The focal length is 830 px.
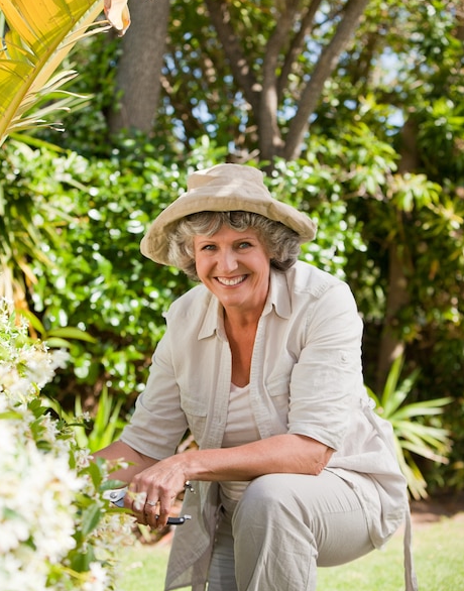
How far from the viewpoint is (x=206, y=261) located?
8.30 feet

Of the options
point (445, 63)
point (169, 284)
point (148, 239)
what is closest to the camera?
point (148, 239)

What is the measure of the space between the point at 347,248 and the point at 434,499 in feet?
7.30

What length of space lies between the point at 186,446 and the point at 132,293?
102 cm

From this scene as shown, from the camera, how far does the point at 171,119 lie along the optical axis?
6381 mm

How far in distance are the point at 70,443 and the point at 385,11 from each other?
18.6ft

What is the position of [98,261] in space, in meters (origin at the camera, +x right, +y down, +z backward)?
(-0.75, -0.19, -4.67)

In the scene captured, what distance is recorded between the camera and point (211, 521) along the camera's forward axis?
272cm

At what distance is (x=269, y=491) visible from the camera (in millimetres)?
2161

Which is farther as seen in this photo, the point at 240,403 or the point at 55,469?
the point at 240,403

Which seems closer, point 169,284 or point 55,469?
point 55,469

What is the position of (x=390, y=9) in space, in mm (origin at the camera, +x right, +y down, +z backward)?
(1263, -2273, -6618)

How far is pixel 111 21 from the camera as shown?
6.90ft

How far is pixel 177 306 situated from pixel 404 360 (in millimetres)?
3966

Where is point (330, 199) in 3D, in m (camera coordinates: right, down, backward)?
(0.64, -0.63, -5.41)

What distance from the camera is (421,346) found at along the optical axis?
6399 millimetres

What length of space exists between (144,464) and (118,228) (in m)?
2.32

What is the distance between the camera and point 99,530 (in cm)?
157

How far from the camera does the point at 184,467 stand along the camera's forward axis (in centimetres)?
214

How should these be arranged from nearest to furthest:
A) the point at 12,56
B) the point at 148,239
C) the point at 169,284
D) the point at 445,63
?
1. the point at 12,56
2. the point at 148,239
3. the point at 169,284
4. the point at 445,63

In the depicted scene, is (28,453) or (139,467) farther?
(139,467)

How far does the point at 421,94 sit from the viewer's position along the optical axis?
19.9 ft

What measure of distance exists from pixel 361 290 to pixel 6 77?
448 centimetres
